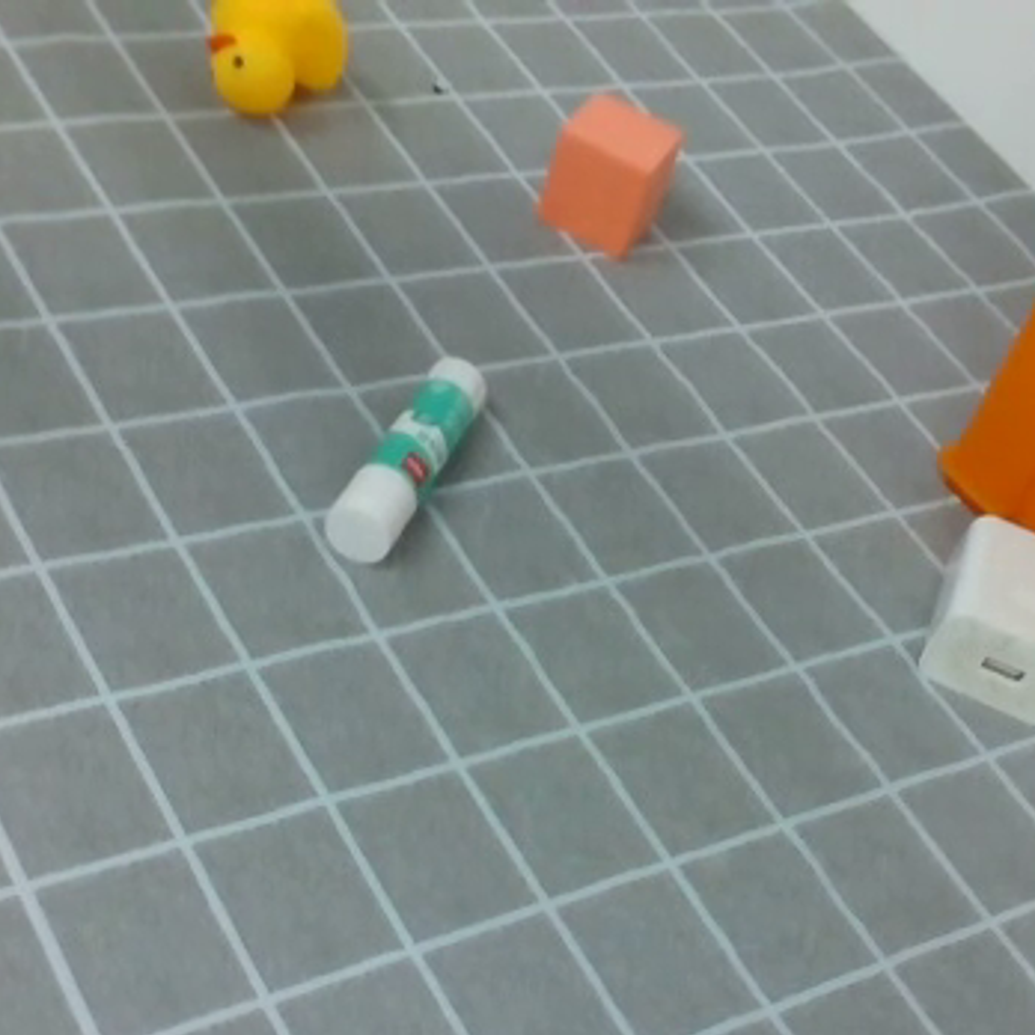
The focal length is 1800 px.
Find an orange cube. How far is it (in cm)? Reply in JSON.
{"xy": [611, 162], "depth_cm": 62.8}
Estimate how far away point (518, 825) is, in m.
0.473
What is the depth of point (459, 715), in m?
0.491
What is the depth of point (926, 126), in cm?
74.7
